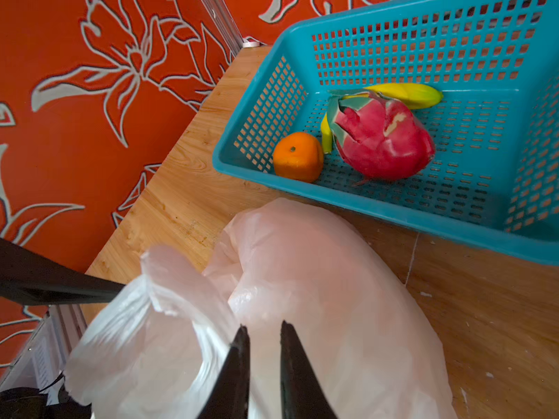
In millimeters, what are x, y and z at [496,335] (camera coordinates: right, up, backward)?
(189, -102, -220)

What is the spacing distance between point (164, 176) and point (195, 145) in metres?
0.102

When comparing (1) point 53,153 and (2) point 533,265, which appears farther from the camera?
(1) point 53,153

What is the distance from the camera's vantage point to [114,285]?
136 millimetres

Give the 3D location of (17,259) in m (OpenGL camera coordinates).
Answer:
(-0.133, -0.024, -0.111)

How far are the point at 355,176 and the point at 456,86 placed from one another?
165mm

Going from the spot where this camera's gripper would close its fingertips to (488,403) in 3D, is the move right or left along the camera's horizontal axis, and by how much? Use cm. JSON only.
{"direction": "right", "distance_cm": 17.7}

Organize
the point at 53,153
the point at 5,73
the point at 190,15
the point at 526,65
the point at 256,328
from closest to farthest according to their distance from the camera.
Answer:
1. the point at 256,328
2. the point at 526,65
3. the point at 5,73
4. the point at 53,153
5. the point at 190,15

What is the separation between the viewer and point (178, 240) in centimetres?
43.4

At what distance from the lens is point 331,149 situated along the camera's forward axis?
14.18 inches

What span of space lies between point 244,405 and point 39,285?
4.88 inches

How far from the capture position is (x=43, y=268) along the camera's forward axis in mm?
117

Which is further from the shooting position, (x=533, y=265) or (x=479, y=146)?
(x=479, y=146)

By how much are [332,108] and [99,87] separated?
0.491 metres

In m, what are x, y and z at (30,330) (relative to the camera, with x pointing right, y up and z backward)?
(-0.573, -0.260, -0.512)

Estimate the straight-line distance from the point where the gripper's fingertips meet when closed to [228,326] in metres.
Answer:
0.027

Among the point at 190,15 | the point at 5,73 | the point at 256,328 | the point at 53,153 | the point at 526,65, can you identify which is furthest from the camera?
the point at 190,15

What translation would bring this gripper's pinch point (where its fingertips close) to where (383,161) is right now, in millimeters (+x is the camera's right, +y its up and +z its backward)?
(116, 96, -158)

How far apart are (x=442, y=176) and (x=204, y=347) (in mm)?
300

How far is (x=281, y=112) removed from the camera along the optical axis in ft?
1.273

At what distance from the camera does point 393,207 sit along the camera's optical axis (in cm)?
19.4

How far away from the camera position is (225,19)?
599 millimetres

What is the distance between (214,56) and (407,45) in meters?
0.520

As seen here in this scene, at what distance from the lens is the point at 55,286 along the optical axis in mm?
118

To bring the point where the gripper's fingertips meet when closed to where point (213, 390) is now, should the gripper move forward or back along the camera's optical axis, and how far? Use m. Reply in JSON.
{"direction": "back", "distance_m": 0.032}

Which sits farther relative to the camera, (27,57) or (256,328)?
(27,57)

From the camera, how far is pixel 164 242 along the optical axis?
17.76 inches
